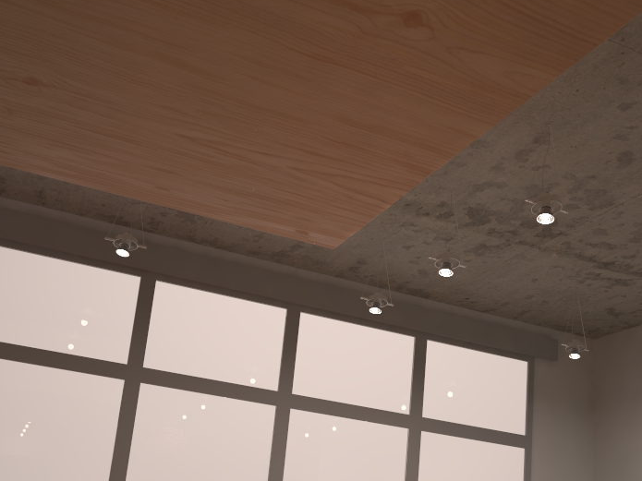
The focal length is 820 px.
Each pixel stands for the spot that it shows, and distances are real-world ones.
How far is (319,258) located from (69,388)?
184 centimetres

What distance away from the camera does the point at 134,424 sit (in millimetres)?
4994

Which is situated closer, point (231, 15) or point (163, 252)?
point (231, 15)

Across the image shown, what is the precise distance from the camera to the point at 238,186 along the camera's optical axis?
2882mm

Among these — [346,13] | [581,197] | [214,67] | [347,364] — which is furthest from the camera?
[347,364]

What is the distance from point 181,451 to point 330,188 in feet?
9.29

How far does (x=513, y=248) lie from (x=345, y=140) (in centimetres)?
285

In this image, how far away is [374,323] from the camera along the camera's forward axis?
19.3 feet

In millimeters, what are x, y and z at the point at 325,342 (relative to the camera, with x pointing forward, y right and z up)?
(5693, 32, -718)

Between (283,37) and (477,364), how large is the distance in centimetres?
447

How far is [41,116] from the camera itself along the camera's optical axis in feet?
8.45

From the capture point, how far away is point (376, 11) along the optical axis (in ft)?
6.48

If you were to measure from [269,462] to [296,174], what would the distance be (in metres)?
3.01

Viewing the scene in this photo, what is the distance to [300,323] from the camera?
5.67 metres

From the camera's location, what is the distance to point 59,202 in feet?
16.9

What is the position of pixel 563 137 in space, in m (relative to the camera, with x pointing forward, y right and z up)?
(3.88, 1.12, 0.47)

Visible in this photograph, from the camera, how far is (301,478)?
5.30 m

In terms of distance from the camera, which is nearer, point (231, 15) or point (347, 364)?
point (231, 15)

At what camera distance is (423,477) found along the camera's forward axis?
18.5ft

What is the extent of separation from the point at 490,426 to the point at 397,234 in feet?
6.14

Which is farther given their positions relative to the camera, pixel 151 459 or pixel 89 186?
pixel 151 459

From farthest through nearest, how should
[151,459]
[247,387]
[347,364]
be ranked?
[347,364] → [247,387] → [151,459]

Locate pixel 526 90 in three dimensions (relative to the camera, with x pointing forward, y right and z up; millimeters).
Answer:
(2200, 537, 384)
